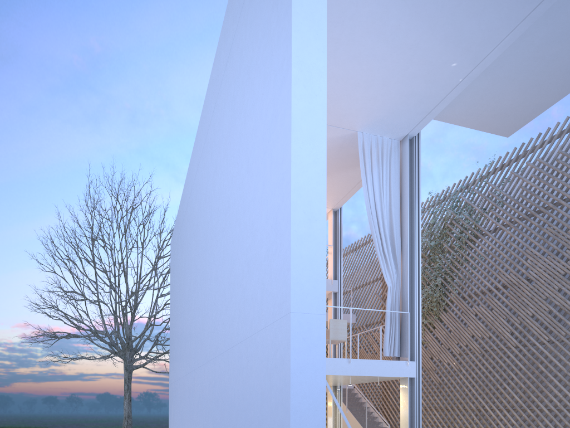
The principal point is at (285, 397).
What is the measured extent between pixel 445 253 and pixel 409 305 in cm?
242

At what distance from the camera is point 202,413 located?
5.00 m

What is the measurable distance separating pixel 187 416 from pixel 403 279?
132 inches

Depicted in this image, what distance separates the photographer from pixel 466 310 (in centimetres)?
629

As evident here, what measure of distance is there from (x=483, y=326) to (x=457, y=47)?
10.8 feet

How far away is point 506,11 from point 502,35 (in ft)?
0.71

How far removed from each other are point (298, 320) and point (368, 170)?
3.21 metres

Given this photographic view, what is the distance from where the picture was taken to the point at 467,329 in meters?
6.27

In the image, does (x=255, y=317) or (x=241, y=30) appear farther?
(x=241, y=30)

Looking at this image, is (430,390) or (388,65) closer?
(388,65)

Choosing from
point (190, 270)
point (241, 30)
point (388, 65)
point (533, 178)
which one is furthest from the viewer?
point (533, 178)

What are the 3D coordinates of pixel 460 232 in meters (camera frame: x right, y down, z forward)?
(2.46, -2.34, 6.45)

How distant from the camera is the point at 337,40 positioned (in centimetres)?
352

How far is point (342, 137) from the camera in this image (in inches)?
188

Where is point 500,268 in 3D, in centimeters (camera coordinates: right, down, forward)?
(273, -164, 580)

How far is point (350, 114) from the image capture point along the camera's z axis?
440cm

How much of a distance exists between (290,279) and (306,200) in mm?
414

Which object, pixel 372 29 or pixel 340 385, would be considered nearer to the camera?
pixel 372 29

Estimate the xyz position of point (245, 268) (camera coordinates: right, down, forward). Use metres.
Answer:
(-0.28, -0.90, 3.19)

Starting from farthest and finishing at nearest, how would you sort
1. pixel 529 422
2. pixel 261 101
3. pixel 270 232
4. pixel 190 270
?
pixel 190 270 > pixel 529 422 > pixel 261 101 > pixel 270 232

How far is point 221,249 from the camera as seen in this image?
4.04 metres

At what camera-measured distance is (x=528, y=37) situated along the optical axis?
3756 mm

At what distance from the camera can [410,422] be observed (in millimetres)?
4741
